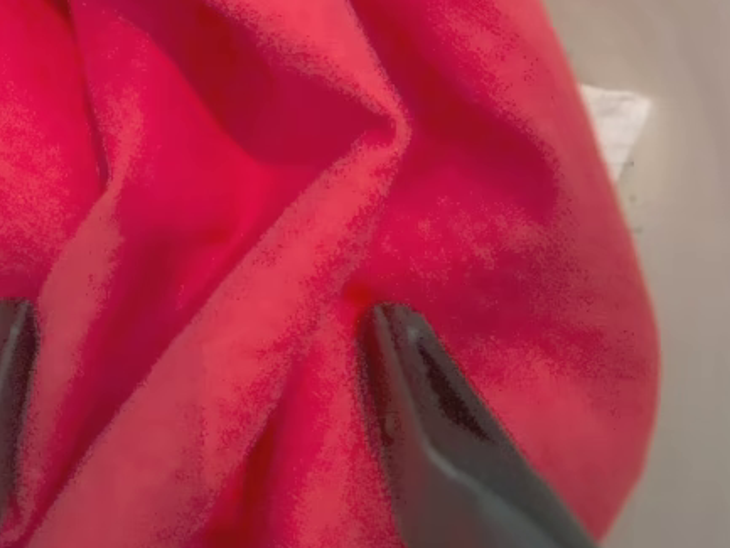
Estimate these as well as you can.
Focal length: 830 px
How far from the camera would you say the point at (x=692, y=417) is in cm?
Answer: 16.0 cm
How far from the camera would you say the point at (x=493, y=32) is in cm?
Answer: 9.7 cm
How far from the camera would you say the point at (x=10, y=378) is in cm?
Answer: 8.5 cm
